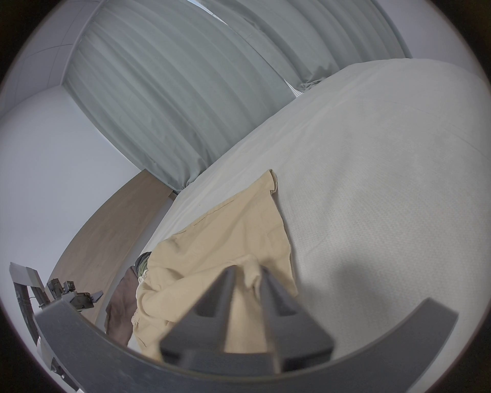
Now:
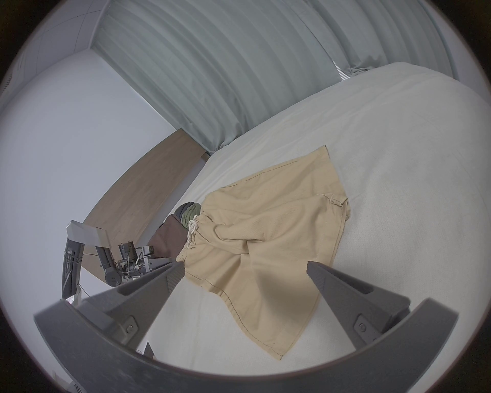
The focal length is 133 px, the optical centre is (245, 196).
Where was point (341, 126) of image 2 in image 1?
[292, 142]
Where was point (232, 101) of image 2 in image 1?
[191, 136]
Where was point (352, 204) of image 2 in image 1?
[306, 264]
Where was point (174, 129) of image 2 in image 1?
[139, 170]
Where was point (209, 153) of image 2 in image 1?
[176, 192]
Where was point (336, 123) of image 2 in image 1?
[287, 139]
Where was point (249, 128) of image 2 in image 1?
[212, 162]
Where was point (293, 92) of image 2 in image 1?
[250, 119]
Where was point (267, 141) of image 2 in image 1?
[221, 174]
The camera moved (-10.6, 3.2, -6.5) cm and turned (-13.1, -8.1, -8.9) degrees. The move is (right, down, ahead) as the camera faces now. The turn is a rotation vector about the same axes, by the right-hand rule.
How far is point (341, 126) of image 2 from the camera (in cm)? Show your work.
Same point in image 1: (292, 142)
Lens distortion: too large to triangulate
Estimated depth: about 30.8 cm
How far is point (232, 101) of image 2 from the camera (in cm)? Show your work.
Same point in image 1: (191, 136)
Lens distortion: too large to triangulate
Estimated depth: about 99.9 cm
